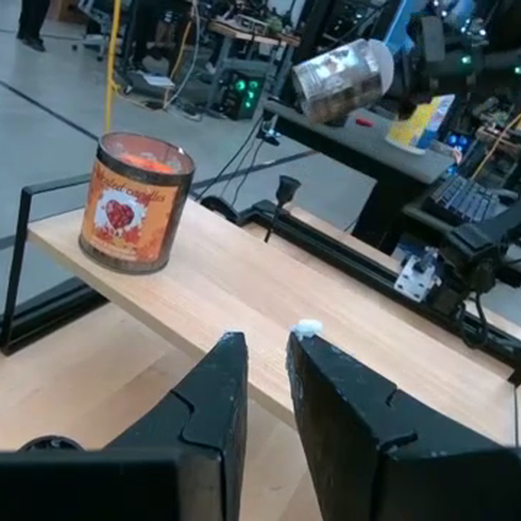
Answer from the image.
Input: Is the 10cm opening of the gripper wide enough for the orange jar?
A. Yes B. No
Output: A. Yes
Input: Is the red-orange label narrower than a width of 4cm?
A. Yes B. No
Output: B. No
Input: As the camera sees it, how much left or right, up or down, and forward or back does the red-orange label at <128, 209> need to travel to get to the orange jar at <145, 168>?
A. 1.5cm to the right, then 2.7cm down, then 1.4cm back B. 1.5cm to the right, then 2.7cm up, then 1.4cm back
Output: B. 1.5cm to the right, then 2.7cm up, then 1.4cm back
